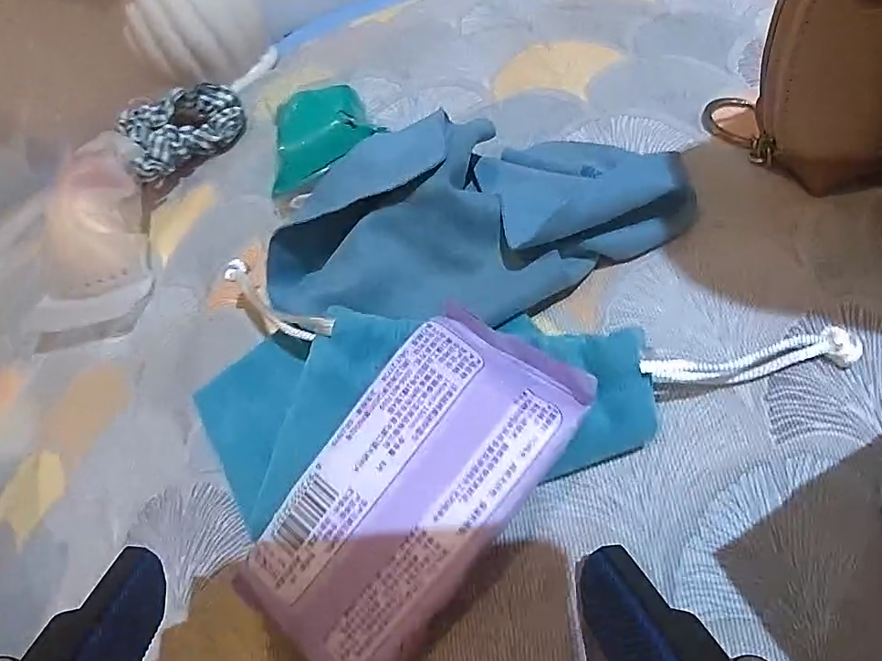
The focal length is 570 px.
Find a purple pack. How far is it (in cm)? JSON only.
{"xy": [469, 416], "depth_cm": 10.8}
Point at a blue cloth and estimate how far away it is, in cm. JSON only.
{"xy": [414, 223], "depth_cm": 14.8}
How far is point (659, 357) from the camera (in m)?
0.124
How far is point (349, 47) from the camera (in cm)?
26.8
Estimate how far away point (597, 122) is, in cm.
16.9
